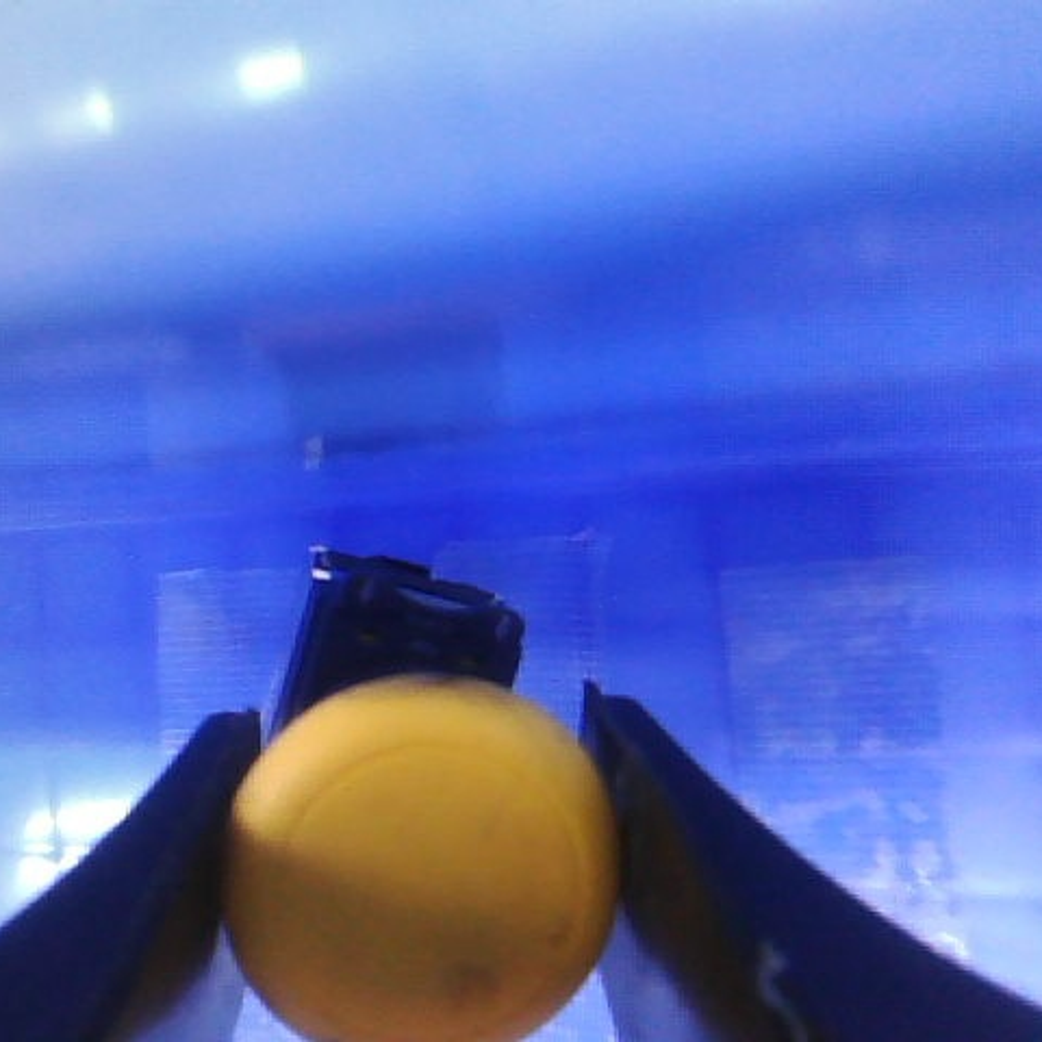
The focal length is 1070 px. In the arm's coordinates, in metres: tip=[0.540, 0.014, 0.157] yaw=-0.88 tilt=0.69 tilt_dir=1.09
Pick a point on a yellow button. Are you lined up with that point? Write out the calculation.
Yellow button: at (424, 854)
Going straight down, the gripper lands at: (428, 789)
Offset right in the picture ≈ 0.007 m
Offset up in the picture ≈ -0.006 m
Picture right, in the arm's axes = (cos(yaw), sin(yaw)) = (cos(-0.88), sin(-0.88)) = (0.637, -0.771)
Picture up, in the arm's axes = (-sin(yaw), cos(yaw)) = (0.771, 0.637)
Move = offset right × picture right + offset up × picture up = 0.007 × (0.637, -0.771) + (-0.006) × (0.771, 0.637) = (0.000, -0.009) m
Target = tip + move = (0.540, 0.014) + (0.000, -0.009) = (0.540, 0.005) m
Distance to move = √(0.000² + (-0.009)²) = 0.009 m
Lined up (within 0.02 m)? 0.009 < 0.02, so yes
